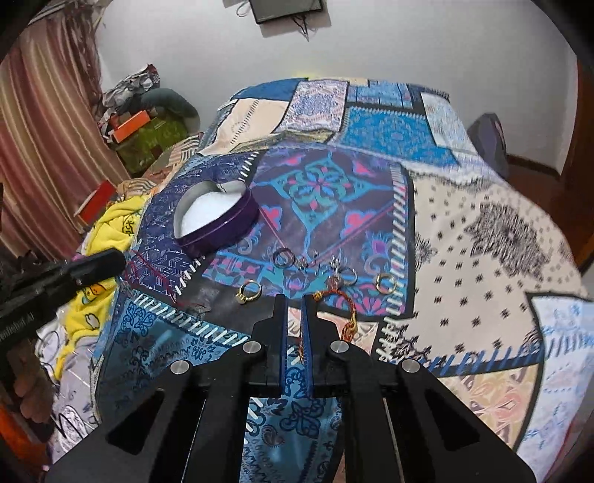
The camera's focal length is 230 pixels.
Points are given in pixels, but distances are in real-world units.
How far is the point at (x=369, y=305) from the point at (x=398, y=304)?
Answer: ~2.5 cm.
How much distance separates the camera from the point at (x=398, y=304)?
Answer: ~16.8 cm.
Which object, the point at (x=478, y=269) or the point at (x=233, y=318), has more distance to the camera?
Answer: The point at (x=233, y=318).
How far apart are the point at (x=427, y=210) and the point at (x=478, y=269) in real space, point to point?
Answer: ~8.7 cm.
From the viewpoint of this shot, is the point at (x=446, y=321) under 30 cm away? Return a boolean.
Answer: True
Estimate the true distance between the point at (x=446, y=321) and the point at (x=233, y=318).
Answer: ~17.0 cm.
